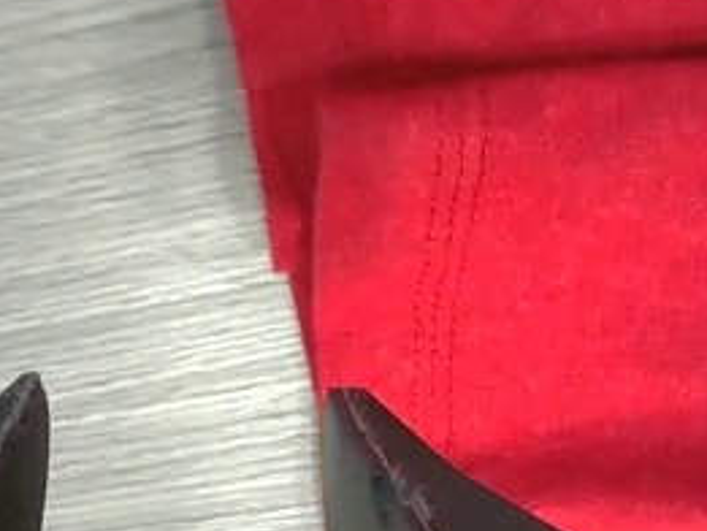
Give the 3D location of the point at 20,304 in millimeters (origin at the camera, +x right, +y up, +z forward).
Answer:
(-63, -7, 195)

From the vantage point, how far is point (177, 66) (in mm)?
176

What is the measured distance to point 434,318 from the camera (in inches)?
7.72

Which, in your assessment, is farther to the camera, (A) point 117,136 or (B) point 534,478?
(B) point 534,478

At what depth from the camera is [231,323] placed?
7.83 inches

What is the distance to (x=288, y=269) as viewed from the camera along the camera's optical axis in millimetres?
193

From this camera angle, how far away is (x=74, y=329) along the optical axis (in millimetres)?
198

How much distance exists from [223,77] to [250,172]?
1.8 centimetres

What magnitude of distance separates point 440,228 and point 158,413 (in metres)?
0.067

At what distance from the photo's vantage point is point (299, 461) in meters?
0.214

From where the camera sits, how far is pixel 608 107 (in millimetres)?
181

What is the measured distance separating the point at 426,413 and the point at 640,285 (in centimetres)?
4.5

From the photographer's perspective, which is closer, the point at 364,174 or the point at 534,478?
the point at 364,174

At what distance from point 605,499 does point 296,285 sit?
74mm

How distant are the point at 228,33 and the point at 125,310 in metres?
0.056

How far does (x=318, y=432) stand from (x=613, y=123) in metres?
0.080

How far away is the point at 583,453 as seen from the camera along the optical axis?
0.211 m

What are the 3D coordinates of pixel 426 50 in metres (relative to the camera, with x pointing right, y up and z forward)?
(0.011, 0.035, 0.177)

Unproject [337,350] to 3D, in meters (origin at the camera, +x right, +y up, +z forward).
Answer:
(-0.004, -0.016, 0.198)

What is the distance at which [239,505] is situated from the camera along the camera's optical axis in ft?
0.715
